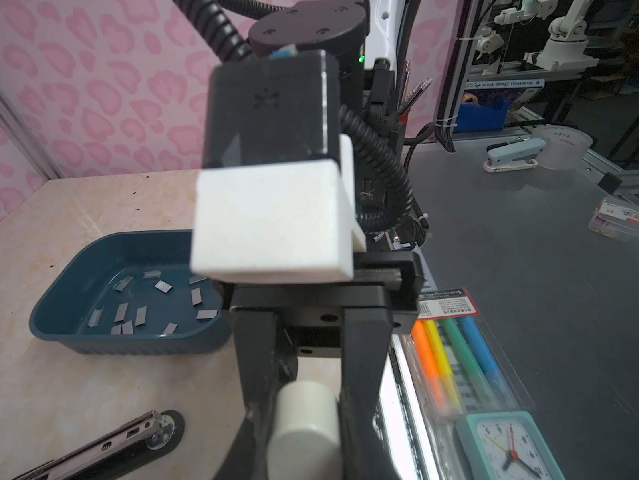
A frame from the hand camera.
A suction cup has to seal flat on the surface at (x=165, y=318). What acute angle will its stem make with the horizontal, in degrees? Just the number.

88

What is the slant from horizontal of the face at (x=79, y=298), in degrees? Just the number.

82

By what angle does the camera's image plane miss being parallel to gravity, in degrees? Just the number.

44

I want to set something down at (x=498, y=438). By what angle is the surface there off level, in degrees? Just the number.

6

